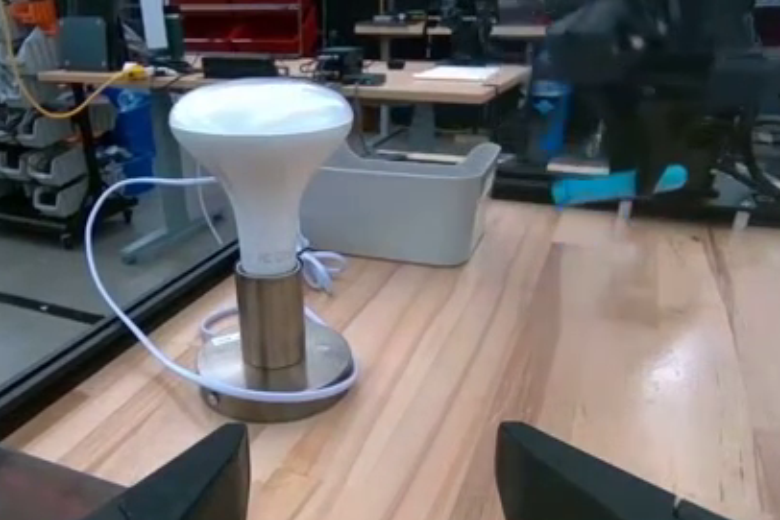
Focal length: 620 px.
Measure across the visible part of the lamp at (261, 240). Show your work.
True size ≈ 18.6 cm
Endpoints: (261, 79), (261, 421)
Size in the image = 421 - 79 = 342 px
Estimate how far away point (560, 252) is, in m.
0.580
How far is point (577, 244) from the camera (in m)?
0.598
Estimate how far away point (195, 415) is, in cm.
37.4
